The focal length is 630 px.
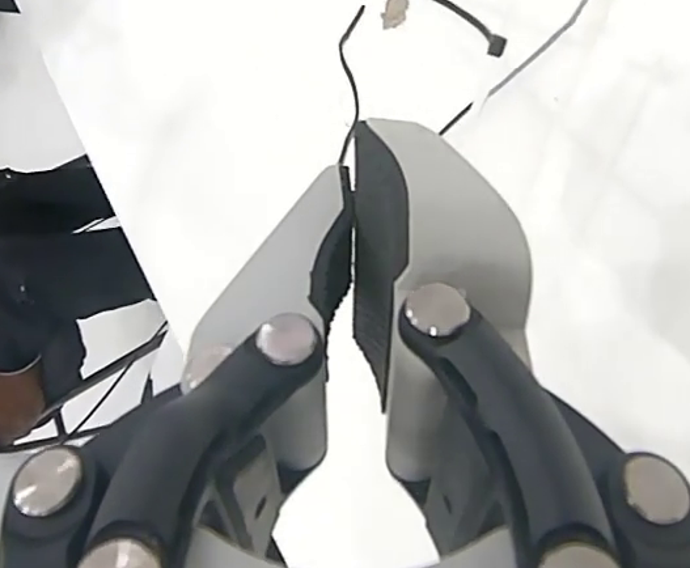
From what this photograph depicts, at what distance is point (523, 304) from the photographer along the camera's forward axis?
3.60 inches

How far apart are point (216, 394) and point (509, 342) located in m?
0.04

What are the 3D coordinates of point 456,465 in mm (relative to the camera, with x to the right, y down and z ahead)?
(14, 22, 83)

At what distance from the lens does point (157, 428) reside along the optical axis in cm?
7.9

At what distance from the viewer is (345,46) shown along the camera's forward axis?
23.4 cm

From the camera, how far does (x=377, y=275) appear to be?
10.3cm

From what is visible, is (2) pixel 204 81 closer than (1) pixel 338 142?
No

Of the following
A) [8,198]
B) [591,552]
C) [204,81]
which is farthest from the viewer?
[8,198]

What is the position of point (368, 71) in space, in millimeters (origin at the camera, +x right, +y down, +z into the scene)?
(8, -77, 228)

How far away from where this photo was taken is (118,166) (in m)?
0.40

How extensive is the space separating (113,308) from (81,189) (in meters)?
0.20

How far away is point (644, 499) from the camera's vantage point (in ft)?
0.24

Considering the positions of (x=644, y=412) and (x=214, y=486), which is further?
(x=644, y=412)

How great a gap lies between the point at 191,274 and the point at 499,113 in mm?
218

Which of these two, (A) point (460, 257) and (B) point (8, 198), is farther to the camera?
(B) point (8, 198)

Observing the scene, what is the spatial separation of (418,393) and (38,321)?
108.4cm

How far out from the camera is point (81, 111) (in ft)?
1.41

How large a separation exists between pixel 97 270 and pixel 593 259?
37.81 inches

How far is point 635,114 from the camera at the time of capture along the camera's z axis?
6.32 inches

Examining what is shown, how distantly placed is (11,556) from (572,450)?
0.06 m

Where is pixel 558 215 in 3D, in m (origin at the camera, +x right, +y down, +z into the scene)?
(0.064, -0.018, 0.187)

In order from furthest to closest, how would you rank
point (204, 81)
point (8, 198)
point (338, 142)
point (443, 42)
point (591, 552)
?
point (8, 198) > point (204, 81) > point (338, 142) > point (443, 42) > point (591, 552)

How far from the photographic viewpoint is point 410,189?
0.10 m
